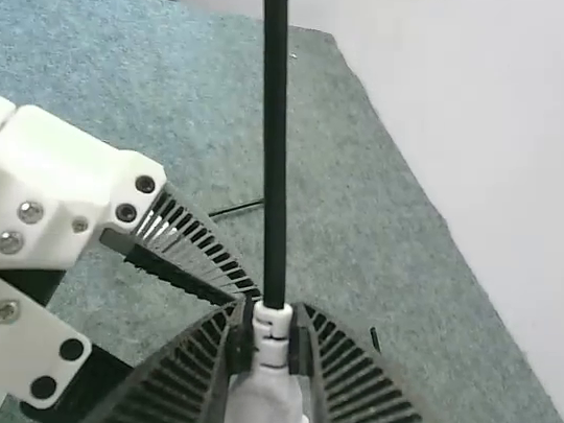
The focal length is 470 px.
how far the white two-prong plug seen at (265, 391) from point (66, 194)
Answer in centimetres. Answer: 7.4
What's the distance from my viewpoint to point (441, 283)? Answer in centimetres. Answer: 53.2
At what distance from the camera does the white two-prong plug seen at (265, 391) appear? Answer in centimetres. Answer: 12.3
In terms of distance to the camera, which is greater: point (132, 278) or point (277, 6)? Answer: point (132, 278)
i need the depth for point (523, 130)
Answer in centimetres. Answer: 51.2
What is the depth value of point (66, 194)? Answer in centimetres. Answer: 12.8
